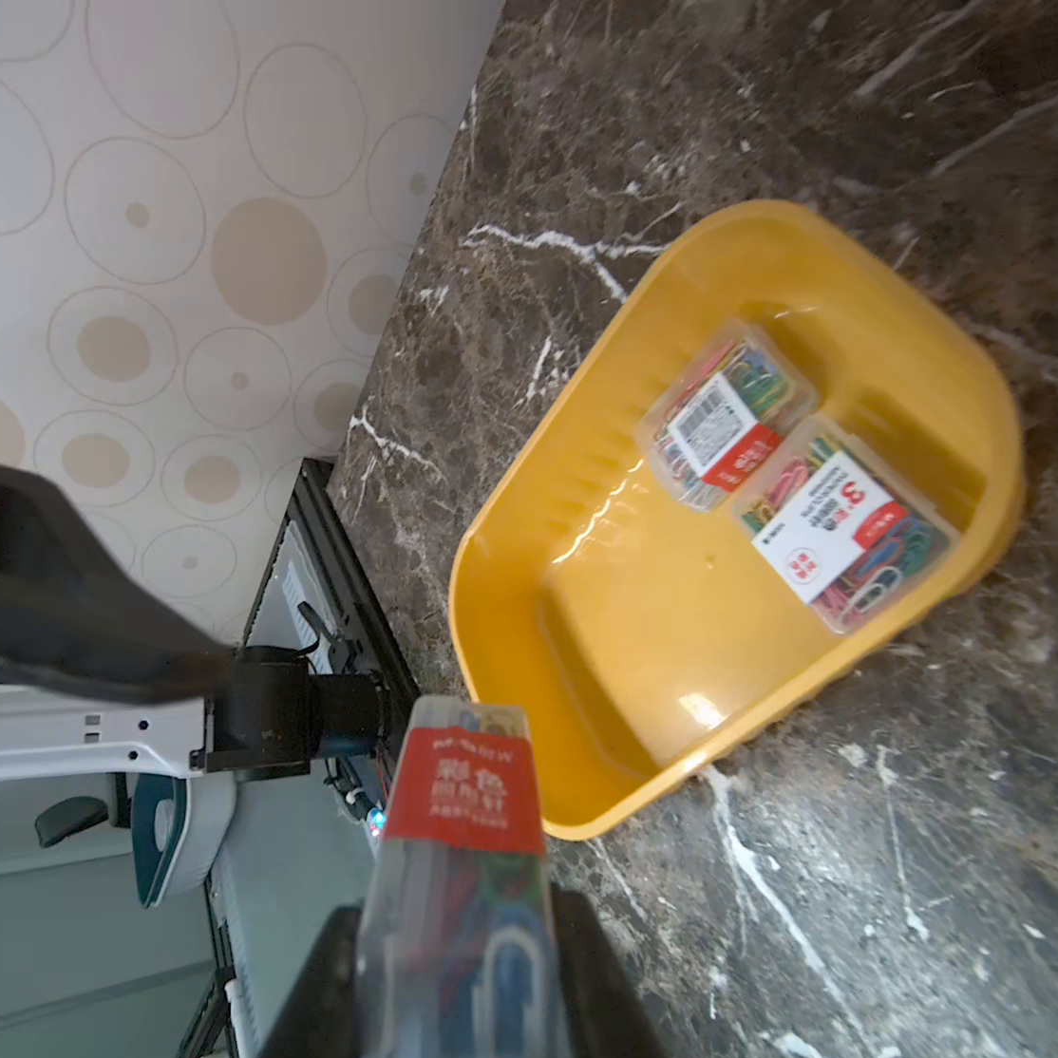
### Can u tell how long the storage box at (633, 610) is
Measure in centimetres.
~24.7 centimetres.

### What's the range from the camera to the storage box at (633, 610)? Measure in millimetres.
~336 millimetres.

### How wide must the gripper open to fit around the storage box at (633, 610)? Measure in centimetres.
~16.5 centimetres.

